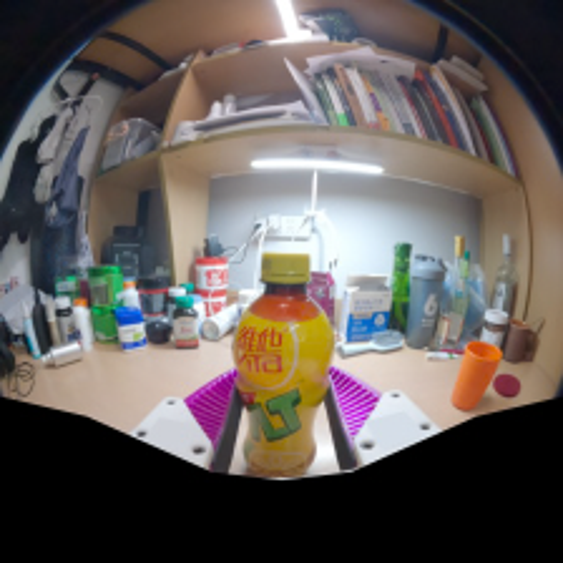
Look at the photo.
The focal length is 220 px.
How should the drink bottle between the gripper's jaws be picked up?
Grip its sides gently, keeping it upright.
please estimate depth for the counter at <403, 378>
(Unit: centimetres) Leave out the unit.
33.0
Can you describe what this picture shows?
A gripper faces a yellow drink bottle on a cluttered wooden desk, with assorted containers behind it and shelves of books above.
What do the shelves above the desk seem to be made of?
They seem to be made of light-coloured wood or wood-effect board.
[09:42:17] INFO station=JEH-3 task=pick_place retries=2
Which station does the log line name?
The log line names station JEH-3.
